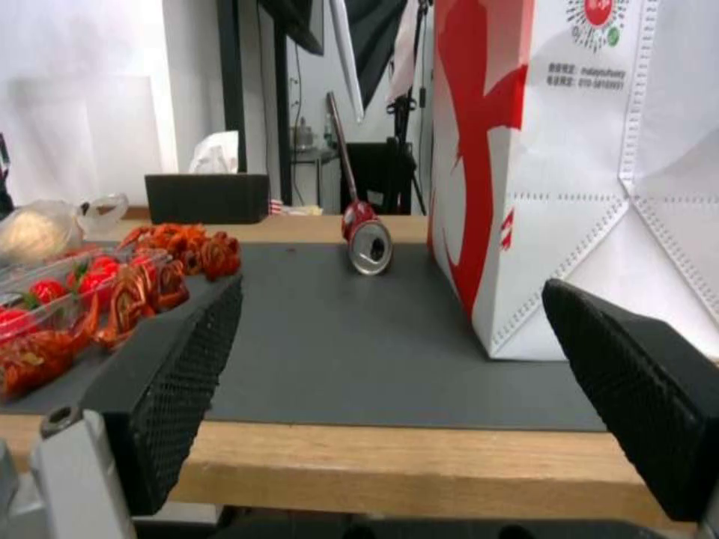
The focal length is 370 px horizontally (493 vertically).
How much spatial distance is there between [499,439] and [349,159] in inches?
101.66

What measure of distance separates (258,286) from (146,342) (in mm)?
351

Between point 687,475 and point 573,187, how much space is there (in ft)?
0.703

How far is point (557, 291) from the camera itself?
111 millimetres

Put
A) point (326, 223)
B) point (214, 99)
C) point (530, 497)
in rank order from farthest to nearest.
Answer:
point (214, 99)
point (326, 223)
point (530, 497)

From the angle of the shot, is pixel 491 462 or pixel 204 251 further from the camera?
pixel 204 251

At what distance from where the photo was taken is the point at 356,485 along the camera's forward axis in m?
0.190

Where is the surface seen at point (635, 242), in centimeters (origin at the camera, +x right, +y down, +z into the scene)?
(19.9, -1.6, 26.1)

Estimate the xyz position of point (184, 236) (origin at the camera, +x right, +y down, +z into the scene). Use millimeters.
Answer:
(-242, -37, 496)

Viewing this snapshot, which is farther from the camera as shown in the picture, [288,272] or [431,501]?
[288,272]

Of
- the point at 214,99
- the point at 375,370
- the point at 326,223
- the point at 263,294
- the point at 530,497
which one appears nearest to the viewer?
the point at 530,497

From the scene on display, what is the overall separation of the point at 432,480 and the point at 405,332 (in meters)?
0.143

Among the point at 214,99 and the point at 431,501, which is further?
the point at 214,99

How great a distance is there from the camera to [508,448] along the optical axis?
198 mm

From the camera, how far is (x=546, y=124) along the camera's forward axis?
24.2 cm

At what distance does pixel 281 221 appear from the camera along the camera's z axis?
787 millimetres

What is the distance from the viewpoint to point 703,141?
0.804ft

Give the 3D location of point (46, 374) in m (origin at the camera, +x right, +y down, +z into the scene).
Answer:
(-0.222, 0.054, 0.254)

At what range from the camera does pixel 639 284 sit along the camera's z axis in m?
0.265

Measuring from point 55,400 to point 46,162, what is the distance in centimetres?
84.8

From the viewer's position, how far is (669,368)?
0.075 metres

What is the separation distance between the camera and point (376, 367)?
10.73 inches

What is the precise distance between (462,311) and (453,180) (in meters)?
0.095
